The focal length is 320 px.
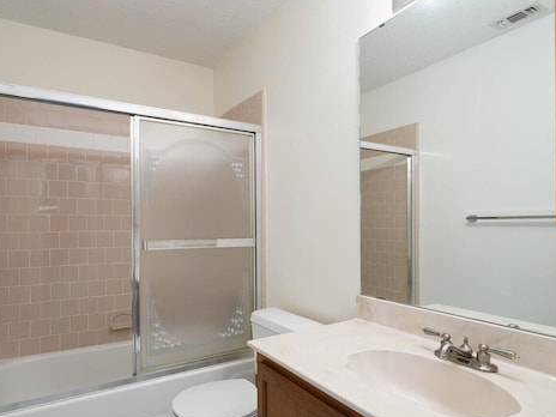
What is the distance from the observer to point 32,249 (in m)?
2.06

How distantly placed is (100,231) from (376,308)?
2.03 metres

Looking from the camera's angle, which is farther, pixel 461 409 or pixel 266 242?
pixel 266 242

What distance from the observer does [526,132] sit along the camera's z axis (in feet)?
3.49

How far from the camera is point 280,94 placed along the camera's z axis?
2.05m

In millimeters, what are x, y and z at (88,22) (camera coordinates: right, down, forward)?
(-1280, -1243, 2075)

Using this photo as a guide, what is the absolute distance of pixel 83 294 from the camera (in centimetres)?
222

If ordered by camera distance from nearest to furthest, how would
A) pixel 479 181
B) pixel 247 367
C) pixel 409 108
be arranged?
pixel 479 181 < pixel 409 108 < pixel 247 367

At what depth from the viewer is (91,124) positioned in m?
2.32

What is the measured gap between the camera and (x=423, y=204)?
4.41 feet

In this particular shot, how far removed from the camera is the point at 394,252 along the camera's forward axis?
1.41 meters

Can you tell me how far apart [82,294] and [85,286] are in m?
0.06

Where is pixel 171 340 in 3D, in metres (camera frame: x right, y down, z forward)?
(-0.63, 0.78, 1.78)

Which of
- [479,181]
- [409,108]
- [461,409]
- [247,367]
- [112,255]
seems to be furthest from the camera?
[112,255]

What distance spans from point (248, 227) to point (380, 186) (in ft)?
3.17

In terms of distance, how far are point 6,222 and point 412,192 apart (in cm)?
246

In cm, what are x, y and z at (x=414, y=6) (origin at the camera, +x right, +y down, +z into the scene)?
(52, -79, 138)

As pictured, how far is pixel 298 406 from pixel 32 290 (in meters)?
2.11

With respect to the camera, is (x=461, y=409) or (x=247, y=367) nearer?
(x=461, y=409)

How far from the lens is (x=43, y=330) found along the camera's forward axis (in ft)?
6.76

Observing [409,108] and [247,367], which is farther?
[247,367]

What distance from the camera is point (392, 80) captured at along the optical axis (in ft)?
4.74

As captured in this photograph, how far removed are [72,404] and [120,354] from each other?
0.90m
